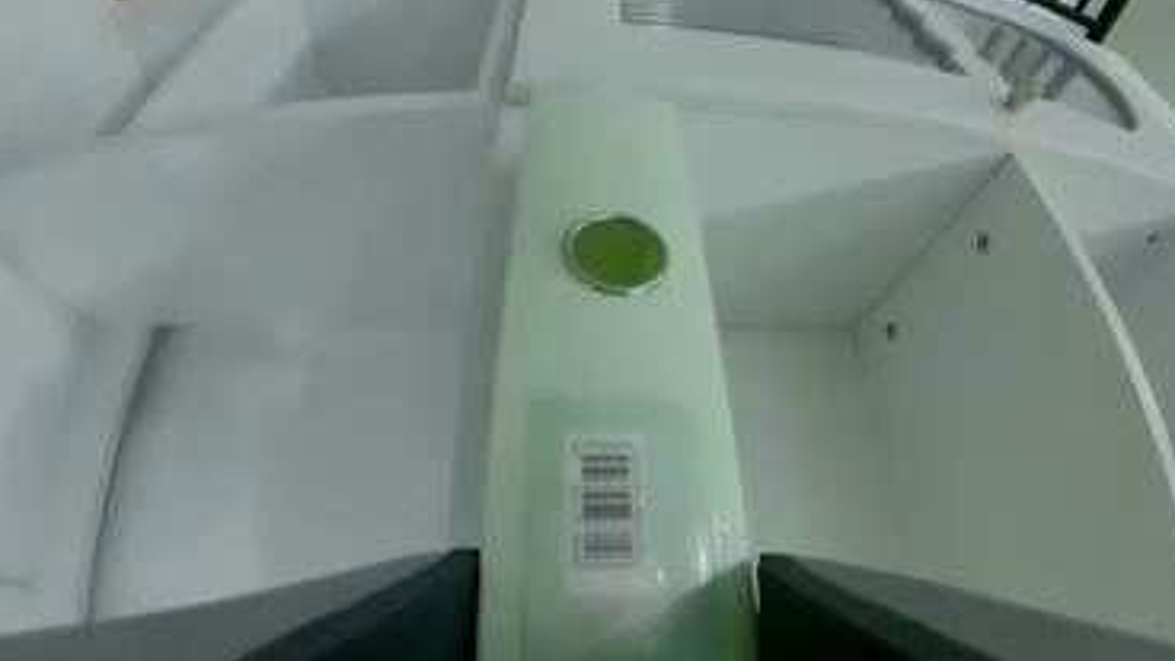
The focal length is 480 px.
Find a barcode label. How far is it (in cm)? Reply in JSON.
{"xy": [601, 474], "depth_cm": 9.6}
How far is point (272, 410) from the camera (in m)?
0.36
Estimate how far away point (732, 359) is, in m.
0.42
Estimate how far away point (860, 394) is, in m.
0.41
